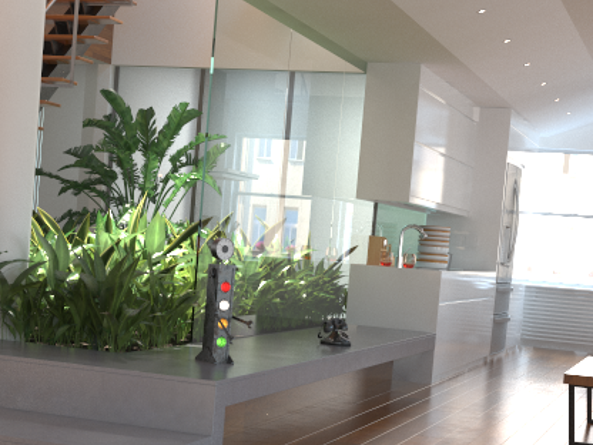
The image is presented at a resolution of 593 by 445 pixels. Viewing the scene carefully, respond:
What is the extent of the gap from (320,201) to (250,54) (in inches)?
67.0

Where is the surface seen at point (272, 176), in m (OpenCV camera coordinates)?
(-0.14, -0.27, 7.50)

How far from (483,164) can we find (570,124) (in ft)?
7.30

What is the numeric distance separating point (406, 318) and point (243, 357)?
328cm

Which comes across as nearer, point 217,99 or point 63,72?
point 217,99

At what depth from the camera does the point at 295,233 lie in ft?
26.2

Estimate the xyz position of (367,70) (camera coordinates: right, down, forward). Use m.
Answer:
(0.50, -1.09, 9.28)

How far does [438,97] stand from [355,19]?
2.40 metres

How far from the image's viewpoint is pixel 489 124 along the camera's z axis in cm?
1150

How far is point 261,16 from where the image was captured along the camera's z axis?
7.12 meters

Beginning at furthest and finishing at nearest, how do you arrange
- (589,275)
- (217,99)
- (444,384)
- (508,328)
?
(589,275), (508,328), (444,384), (217,99)

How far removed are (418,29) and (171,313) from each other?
266 centimetres

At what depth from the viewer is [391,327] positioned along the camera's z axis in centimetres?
915

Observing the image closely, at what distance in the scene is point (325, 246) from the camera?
866 centimetres

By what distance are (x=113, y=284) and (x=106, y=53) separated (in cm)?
498

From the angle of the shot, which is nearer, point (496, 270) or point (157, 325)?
point (157, 325)

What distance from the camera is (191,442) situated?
4.72m

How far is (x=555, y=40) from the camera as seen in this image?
29.6 ft

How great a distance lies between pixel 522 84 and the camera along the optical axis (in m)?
10.4

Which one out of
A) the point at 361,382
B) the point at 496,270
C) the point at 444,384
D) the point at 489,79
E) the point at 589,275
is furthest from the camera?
the point at 589,275

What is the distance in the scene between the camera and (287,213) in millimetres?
7809

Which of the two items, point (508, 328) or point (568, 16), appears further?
point (508, 328)

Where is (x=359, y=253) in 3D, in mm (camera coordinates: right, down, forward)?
(474, 234, 9532)
